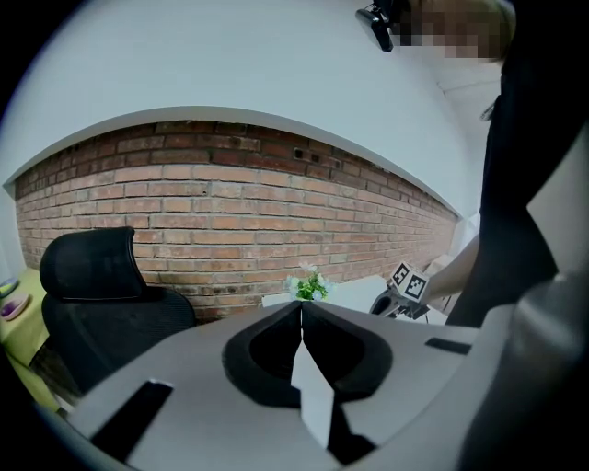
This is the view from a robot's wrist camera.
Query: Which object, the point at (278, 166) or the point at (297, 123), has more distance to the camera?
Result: The point at (278, 166), it's more distant.
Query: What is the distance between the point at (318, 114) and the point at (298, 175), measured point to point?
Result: About 9.5 in, straight-line.
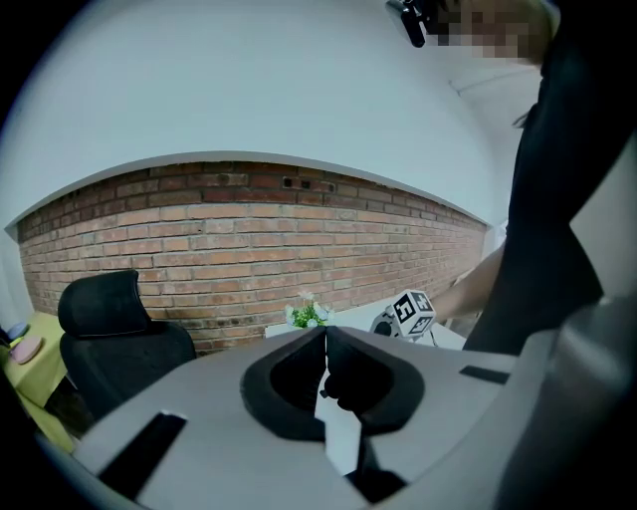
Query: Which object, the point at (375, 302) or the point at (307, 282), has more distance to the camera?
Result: The point at (375, 302), it's more distant.
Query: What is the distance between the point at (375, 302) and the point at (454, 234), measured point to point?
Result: About 46.0 in, straight-line.
